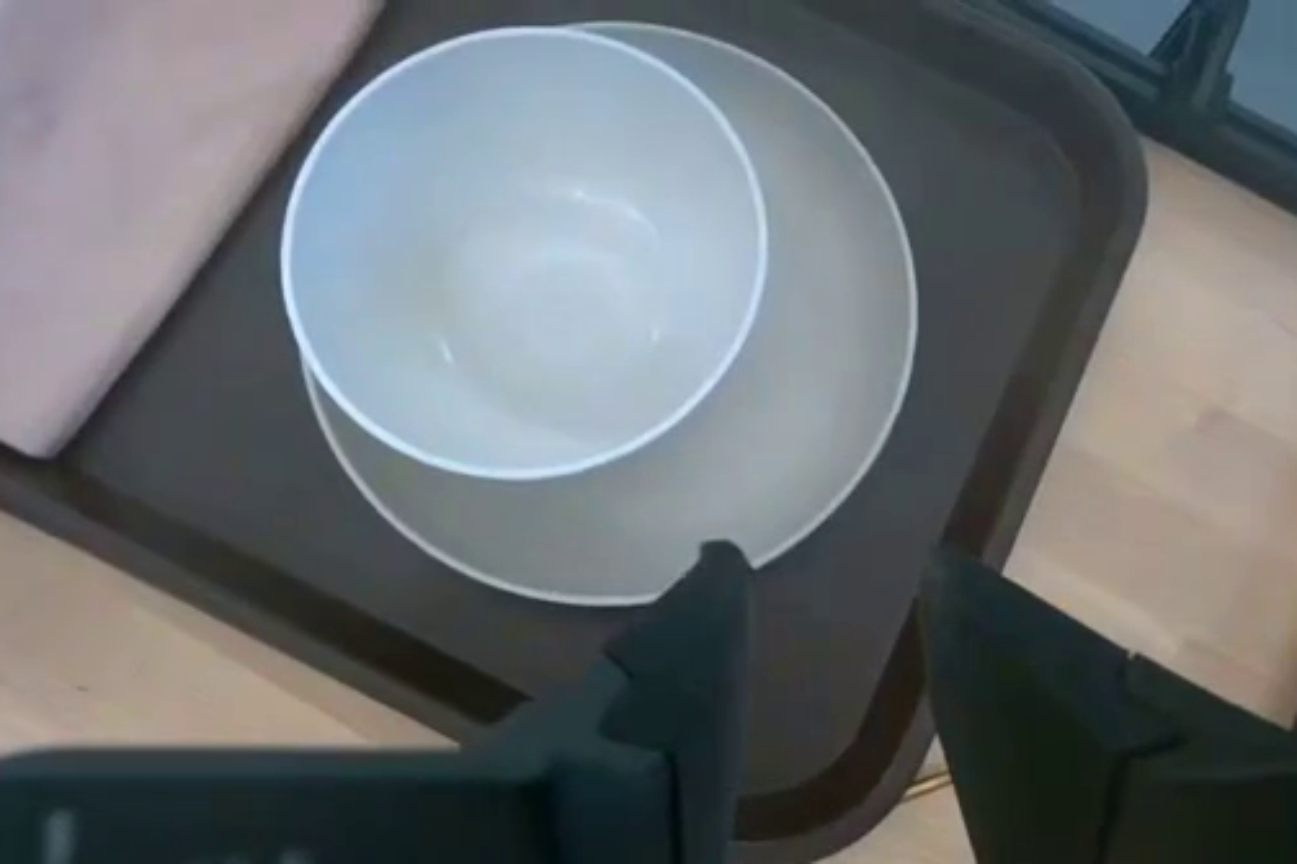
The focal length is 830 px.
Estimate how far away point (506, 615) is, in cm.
30.8
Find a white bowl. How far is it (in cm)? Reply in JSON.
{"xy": [527, 217], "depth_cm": 31.0}
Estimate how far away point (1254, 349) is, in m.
0.352
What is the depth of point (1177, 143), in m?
0.362
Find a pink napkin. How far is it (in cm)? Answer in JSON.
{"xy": [114, 107], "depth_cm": 34.2}
